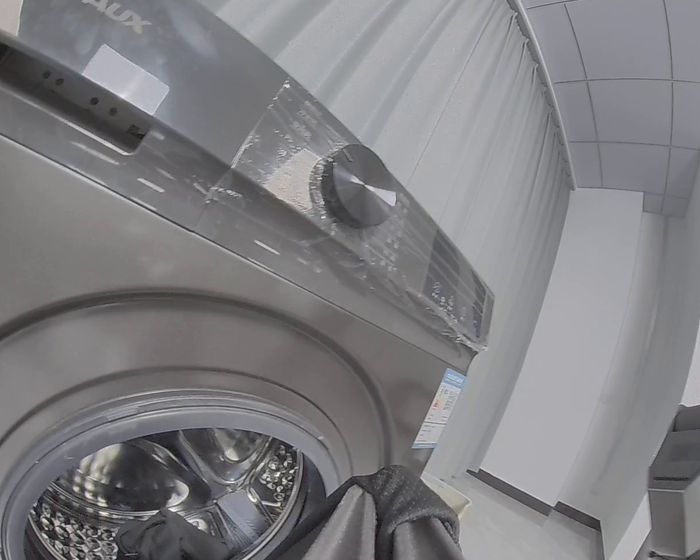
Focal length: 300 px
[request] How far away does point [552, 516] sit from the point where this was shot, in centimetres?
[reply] About 150.5 centimetres.
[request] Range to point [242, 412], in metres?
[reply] About 0.192 metres.
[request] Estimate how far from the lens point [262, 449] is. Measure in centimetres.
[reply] About 54.4 centimetres.
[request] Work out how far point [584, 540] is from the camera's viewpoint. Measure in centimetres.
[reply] About 114.1 centimetres.
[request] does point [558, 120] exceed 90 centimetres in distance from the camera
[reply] Yes.
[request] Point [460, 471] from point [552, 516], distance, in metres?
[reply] About 0.843 metres.
